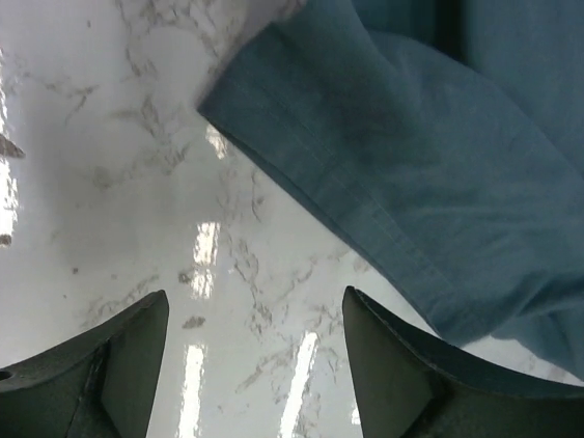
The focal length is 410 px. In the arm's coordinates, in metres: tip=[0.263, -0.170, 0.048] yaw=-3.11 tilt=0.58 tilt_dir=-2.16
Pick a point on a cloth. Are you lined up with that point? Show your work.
Cloth: pixel (440, 163)
Going straight down, the gripper lands at: (222, 259)
Offset right in the picture ~ 0.088 m
Offset up in the picture ~ 0.041 m
Picture right, in the arm's axes = (cos(yaw), sin(yaw)) = (cos(-3.11), sin(-3.11)) = (-1.000, -0.032)
Picture up, in the arm's axes = (-sin(yaw), cos(yaw)) = (0.032, -1.000)
Move = offset right * picture right + offset up * picture up = 0.088 * (-1.000, -0.032) + 0.041 * (0.032, -1.000) = (-0.087, -0.044) m
New position = tip + move = (0.263, -0.170) + (-0.087, -0.044) = (0.176, -0.214) m
Distance to move = sqrt((-0.087)**2 + (-0.044)**2) = 0.097 m
Lined up (within 0.02 m)? 0.097 >= 0.02, so no
